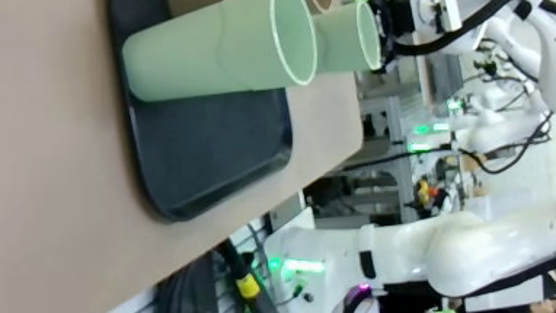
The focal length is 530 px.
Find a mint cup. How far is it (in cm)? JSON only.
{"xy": [348, 34], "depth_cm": 60.2}
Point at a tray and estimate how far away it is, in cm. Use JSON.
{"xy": [205, 147], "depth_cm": 57.3}
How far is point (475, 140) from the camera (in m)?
2.27
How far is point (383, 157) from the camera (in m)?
2.47
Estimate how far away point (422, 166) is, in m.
2.38
